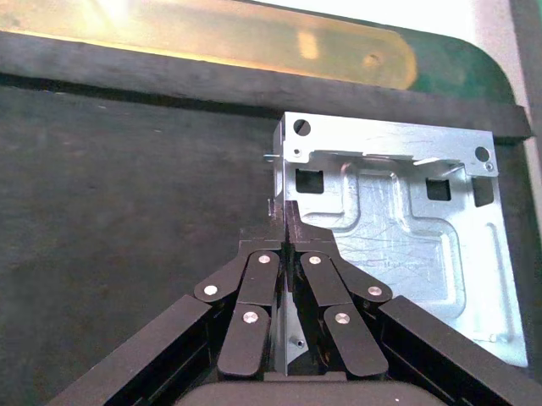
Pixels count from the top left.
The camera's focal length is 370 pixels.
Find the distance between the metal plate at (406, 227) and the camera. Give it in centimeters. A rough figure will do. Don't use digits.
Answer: seventeen centimetres
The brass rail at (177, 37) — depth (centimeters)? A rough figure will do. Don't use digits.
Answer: eighteen centimetres
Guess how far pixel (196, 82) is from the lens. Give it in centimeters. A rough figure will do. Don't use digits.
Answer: seventeen centimetres
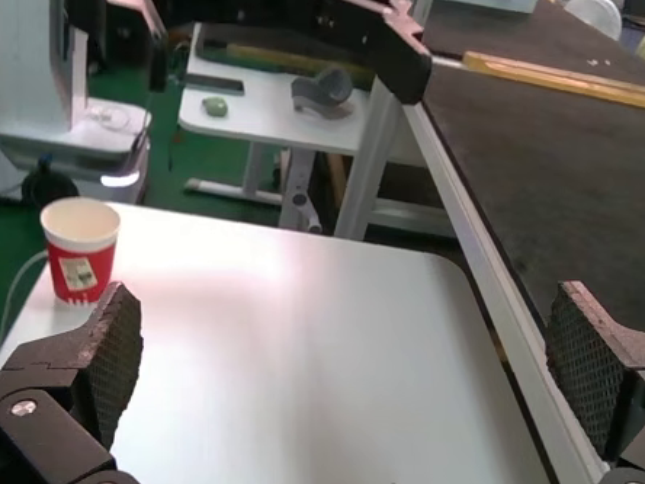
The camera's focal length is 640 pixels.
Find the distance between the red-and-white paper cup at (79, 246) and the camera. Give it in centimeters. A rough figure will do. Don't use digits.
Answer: sixty-nine centimetres
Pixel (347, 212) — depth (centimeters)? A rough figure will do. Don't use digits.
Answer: one hundred thirty-one centimetres
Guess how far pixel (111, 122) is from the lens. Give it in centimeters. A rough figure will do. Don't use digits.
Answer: two hundred forty-five centimetres
